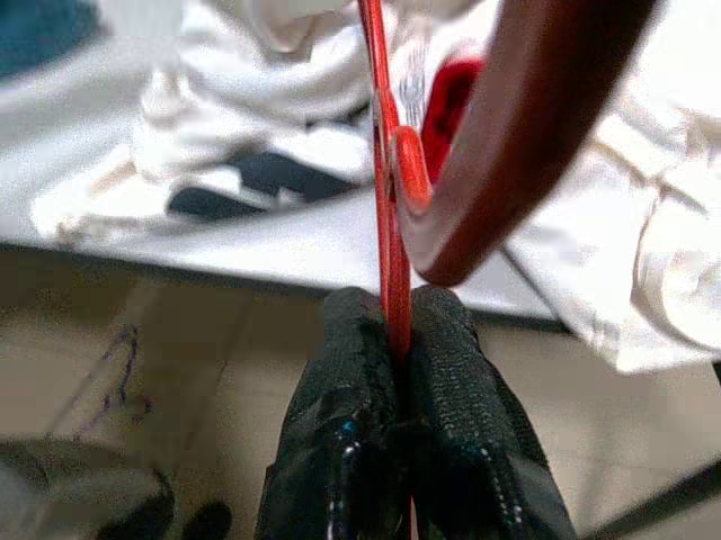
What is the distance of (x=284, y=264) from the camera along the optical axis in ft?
0.83

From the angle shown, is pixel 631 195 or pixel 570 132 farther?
pixel 631 195

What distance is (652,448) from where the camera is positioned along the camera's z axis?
862 mm

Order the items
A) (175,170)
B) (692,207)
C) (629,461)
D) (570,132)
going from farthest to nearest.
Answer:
(629,461) → (175,170) → (692,207) → (570,132)

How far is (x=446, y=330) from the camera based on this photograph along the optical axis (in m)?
0.07

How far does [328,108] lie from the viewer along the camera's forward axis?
28.0 cm

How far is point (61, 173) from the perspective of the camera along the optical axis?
0.30m

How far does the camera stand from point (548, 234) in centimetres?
22.7

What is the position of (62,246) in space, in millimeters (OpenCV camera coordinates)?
(-164, -11, 251)

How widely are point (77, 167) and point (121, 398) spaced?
772mm

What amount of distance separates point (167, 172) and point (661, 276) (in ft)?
0.86

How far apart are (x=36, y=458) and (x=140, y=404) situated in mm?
594

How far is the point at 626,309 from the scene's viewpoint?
211 mm

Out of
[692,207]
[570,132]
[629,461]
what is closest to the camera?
[570,132]

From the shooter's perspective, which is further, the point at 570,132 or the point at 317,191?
the point at 317,191

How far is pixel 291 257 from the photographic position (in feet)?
0.84

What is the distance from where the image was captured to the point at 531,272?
9.20 inches

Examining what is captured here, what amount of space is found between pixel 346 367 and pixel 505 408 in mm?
22

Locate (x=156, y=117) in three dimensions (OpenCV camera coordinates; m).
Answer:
(-0.125, -0.092, 0.280)

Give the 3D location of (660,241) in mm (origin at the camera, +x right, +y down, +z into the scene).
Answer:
(142, -12, 213)

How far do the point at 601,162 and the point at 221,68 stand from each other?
0.23 meters

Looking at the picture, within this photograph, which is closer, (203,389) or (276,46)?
(276,46)

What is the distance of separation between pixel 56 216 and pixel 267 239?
0.12 metres
